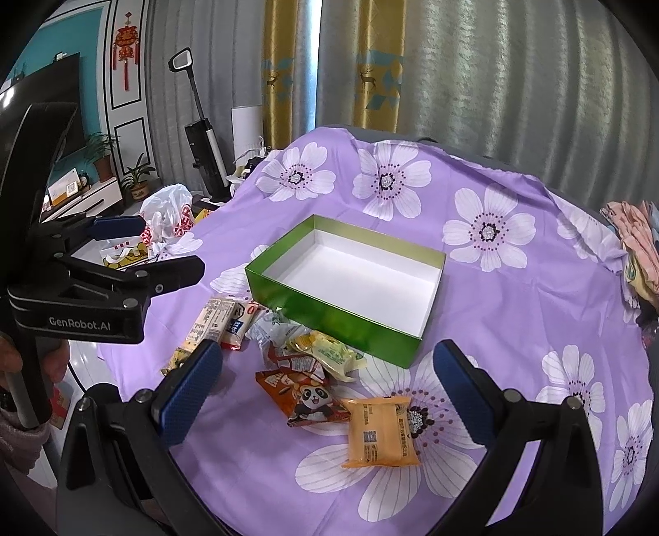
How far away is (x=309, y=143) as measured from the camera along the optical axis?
729mm

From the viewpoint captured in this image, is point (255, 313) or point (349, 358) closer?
point (349, 358)

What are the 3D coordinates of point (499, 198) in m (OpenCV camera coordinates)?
(0.409, -0.170, 0.498)

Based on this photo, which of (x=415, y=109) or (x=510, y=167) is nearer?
(x=510, y=167)

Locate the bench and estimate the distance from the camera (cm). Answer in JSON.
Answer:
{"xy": [514, 322], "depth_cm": 35.7}

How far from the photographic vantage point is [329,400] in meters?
0.244

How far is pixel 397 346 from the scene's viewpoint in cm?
29.2

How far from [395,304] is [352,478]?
0.914 ft

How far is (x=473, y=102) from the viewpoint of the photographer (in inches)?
27.97

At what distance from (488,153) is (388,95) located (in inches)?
18.75

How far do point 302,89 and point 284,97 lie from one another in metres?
0.156

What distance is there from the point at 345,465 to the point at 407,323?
23.3 cm

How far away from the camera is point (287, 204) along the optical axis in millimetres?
662

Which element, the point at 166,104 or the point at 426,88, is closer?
the point at 426,88

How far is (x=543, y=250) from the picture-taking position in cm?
43.1

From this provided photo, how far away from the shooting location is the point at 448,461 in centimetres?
20.3

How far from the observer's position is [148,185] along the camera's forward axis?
1.756 m

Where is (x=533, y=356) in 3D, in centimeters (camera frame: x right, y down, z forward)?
(33.6, 14.4, 30.0)

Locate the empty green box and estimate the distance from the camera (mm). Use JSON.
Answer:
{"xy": [345, 285], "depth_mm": 443}
